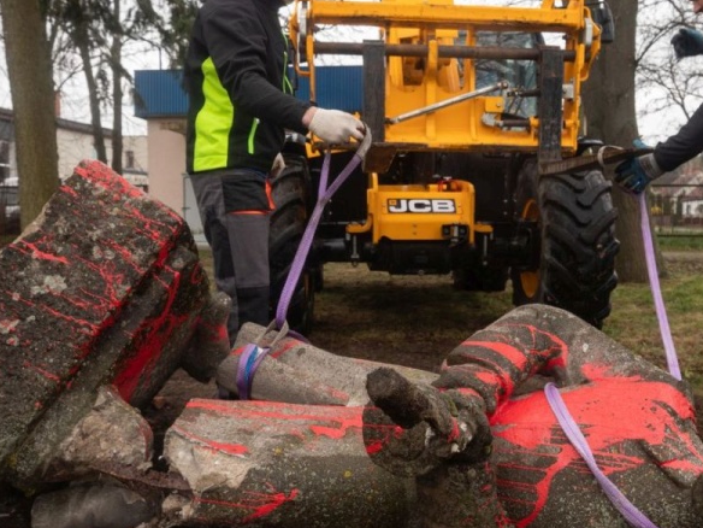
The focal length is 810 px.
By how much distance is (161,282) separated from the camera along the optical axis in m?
2.28

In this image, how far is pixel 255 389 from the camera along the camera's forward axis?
2624mm

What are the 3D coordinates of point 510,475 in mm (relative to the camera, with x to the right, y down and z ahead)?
(410, 543, 2051)

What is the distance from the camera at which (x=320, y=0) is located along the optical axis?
477 cm

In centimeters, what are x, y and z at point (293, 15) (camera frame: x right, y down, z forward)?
(-35, -150, 496)

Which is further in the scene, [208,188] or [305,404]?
[208,188]

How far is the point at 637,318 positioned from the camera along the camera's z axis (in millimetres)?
6262

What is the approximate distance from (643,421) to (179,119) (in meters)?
20.2

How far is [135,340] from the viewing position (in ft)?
7.45

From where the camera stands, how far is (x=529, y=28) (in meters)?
4.62

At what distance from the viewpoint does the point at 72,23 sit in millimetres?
9690

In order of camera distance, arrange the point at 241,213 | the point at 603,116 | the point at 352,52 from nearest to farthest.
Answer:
the point at 241,213
the point at 352,52
the point at 603,116

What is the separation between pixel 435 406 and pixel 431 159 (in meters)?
4.17

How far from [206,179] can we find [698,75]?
592 inches

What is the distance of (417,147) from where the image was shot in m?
4.63

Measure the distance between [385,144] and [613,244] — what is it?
1.44 metres

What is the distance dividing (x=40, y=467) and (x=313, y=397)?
0.83 meters

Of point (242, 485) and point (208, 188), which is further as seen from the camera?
point (208, 188)

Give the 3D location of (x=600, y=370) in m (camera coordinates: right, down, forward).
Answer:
(0.74, 0.32, 2.38)

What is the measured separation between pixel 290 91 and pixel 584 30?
205 cm

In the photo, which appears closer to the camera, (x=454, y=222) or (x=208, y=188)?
(x=208, y=188)

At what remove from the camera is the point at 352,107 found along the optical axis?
57.8 feet

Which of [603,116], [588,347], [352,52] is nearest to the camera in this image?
[588,347]
